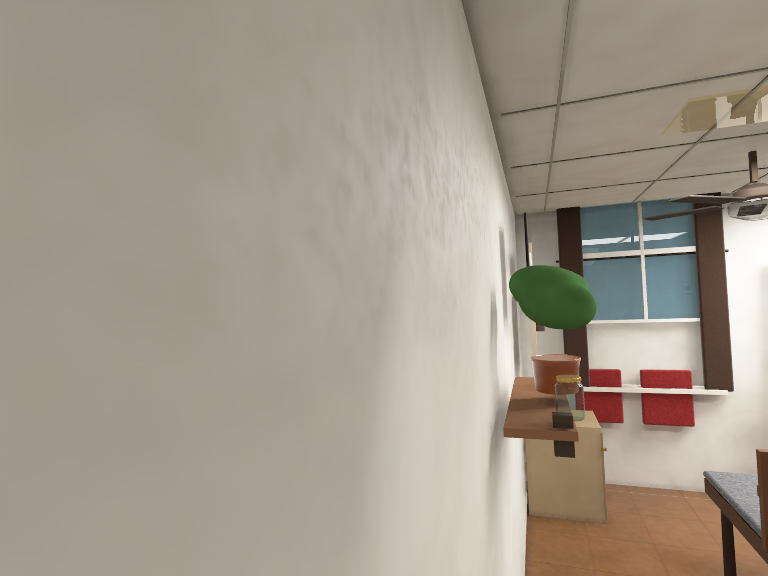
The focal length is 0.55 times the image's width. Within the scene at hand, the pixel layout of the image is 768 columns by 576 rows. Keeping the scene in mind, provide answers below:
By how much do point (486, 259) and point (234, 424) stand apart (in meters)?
1.403

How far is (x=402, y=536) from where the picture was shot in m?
0.491

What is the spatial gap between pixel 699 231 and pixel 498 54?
3.490 meters

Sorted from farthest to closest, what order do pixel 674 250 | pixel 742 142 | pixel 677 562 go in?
pixel 674 250, pixel 677 562, pixel 742 142

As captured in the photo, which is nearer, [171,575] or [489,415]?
[171,575]

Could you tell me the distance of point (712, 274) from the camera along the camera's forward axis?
3.925 m

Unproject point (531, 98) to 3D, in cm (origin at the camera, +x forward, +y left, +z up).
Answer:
(188.0, -63.9, 82.2)

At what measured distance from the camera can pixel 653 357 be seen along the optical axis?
4164 mm

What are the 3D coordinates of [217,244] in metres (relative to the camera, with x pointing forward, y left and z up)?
(0.226, 0.087, 0.023)

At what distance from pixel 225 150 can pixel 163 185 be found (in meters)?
0.052

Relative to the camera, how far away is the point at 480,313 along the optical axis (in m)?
1.299

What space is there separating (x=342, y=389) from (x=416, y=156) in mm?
405

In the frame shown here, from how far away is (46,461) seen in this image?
14.3cm

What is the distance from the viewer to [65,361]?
5.91 inches

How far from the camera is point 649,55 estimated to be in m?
1.574

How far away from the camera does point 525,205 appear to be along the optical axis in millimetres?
4144

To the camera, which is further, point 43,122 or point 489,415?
point 489,415

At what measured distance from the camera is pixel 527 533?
345.3cm

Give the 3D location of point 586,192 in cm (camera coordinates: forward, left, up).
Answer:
(371.0, -173.2, 81.7)

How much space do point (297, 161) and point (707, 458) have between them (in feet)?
16.673

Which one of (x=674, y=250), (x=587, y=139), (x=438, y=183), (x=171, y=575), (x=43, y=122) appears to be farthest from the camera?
(x=674, y=250)

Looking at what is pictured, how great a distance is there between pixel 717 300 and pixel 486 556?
12.887 feet
